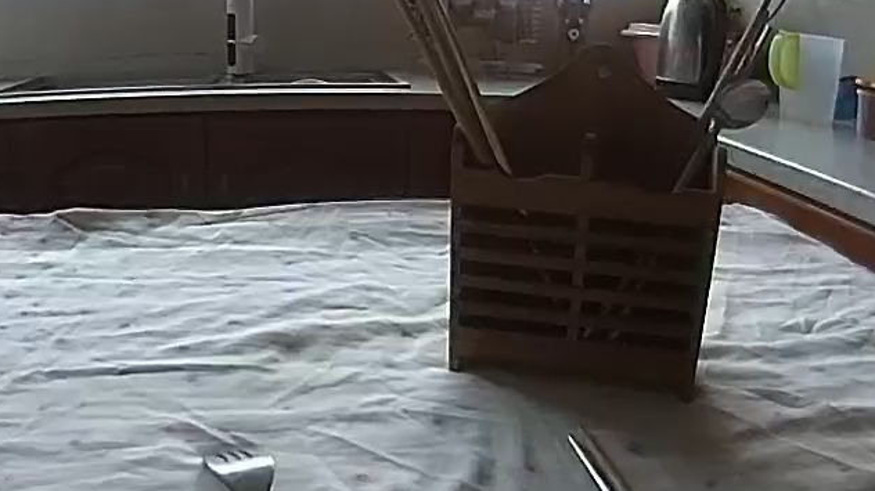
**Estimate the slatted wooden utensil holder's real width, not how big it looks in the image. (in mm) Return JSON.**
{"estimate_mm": 157}

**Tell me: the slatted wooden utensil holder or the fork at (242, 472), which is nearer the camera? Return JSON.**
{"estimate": "fork"}

